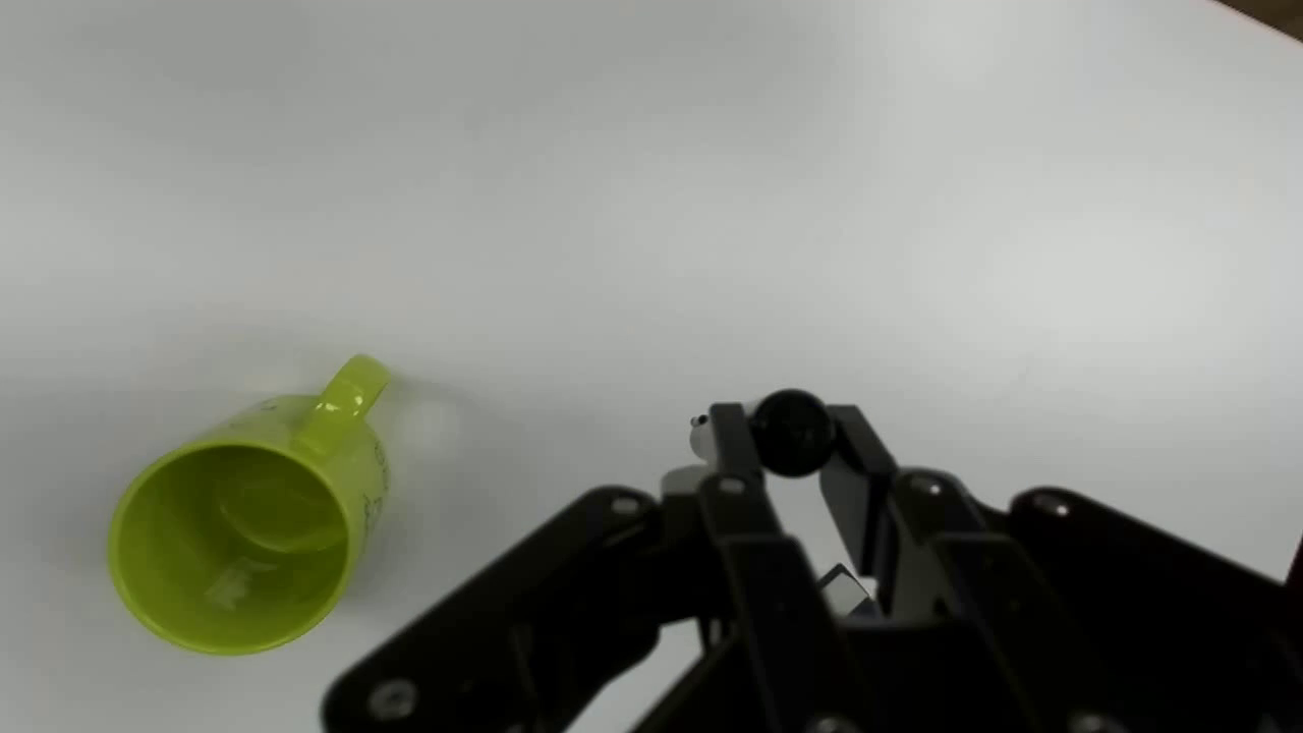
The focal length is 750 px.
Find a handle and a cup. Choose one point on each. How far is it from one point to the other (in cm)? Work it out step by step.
Handle: pixel (354, 388), depth ≈ 30.6 cm
Cup: pixel (246, 515), depth ≈ 36.1 cm
Offset across the image ≈ 9.7 cm
Depth offset = 36.1 - 30.6 = 5.5 cm
Straight-line distance = sqrt(offset across the image^2 + depth offset^2) = sqrt(9.7^2 + 5.5^2) = 11.2 cm
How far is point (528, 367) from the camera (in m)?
0.386
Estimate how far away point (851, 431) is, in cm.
15.3
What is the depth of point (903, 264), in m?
0.415
